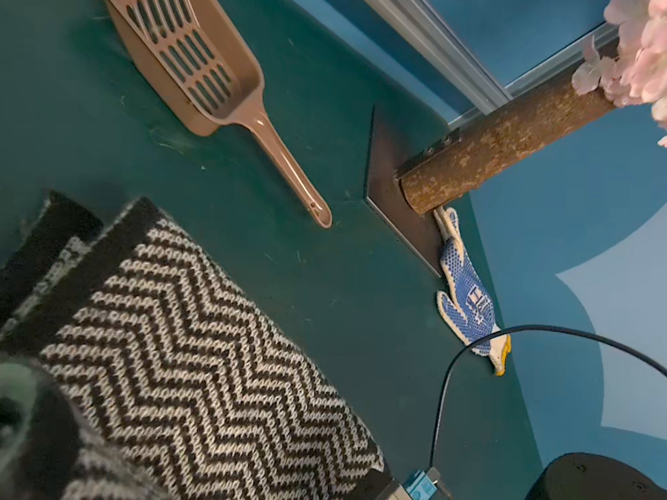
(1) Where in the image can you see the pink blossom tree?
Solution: <502, 143>
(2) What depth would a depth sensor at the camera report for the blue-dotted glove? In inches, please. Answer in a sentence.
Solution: Measured from the camera, the blue-dotted glove is 20.8 in away.
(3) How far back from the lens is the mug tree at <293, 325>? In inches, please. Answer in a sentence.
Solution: I can't tell, because I don't see any mug tree.
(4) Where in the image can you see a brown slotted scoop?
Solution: <186, 48>
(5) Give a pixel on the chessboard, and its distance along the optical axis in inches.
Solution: I can't find the chessboard in this picture.
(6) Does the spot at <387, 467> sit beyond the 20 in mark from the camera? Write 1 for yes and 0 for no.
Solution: 0
